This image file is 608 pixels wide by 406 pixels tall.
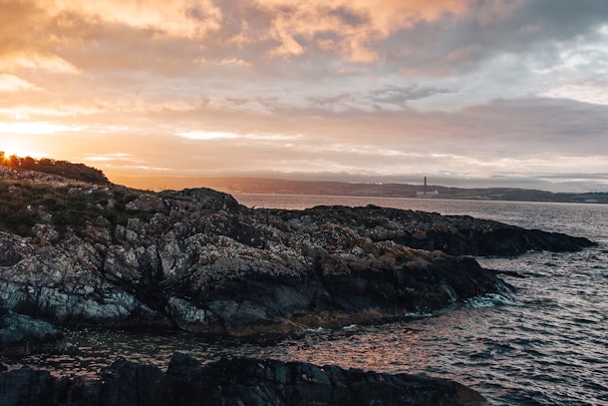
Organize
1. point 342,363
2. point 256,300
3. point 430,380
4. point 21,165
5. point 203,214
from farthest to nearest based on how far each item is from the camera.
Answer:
point 21,165 → point 203,214 → point 256,300 → point 342,363 → point 430,380

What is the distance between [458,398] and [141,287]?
20.2m

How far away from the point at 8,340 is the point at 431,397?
18.7m

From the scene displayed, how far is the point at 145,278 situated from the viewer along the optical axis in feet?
103

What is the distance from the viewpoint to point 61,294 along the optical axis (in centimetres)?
2733

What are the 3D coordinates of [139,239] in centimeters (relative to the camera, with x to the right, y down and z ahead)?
(-1190, 267, 3316)

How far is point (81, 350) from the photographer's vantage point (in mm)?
22706

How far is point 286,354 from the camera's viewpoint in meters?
24.5

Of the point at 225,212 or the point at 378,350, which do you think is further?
the point at 225,212

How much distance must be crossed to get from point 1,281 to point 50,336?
6388 millimetres

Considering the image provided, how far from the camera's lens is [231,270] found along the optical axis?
31.2 metres

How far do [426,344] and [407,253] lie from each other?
15242 mm

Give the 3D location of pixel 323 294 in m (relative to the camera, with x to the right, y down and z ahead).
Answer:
(1.17, 6.21, 32.87)

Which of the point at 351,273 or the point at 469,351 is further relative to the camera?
the point at 351,273

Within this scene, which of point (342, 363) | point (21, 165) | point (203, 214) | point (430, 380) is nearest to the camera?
point (430, 380)

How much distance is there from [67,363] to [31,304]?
780cm

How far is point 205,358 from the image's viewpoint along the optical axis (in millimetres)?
23311

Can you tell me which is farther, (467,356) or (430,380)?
(467,356)

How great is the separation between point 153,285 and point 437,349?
17.8 m

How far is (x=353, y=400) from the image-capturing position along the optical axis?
700 inches

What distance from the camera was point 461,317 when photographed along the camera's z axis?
34.0 metres

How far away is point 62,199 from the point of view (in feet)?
118

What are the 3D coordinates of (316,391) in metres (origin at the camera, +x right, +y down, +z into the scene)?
(0.36, 6.74, 17.56)
